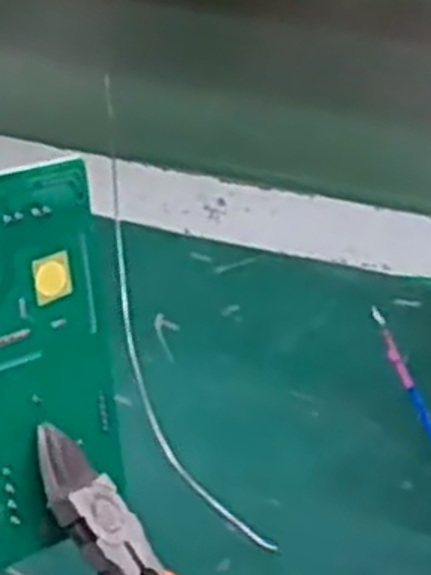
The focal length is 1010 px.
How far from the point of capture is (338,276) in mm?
487

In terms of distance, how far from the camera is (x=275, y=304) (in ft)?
1.562

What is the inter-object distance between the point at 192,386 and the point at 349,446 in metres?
0.071

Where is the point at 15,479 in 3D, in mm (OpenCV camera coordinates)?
(-58, 56, 296)

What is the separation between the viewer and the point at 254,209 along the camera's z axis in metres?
0.521

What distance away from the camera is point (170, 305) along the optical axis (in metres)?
0.473

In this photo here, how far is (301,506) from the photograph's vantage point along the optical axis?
1.316 feet

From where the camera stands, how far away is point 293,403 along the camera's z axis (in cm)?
43.5

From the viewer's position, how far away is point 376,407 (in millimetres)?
429

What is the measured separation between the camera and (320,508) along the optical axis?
40.1cm

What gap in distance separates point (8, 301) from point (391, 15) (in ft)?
1.413

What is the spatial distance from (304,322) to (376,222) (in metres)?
0.076

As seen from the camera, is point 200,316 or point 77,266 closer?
point 77,266

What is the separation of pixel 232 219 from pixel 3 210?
245mm

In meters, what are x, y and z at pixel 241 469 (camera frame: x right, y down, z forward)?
(0.010, 0.072, 0.413)

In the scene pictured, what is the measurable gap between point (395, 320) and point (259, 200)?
0.332 ft

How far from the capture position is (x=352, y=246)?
498 mm

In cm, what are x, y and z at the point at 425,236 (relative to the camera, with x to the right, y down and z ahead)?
(10.2, -2.5, 50.1)

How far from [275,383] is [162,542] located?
0.293 feet
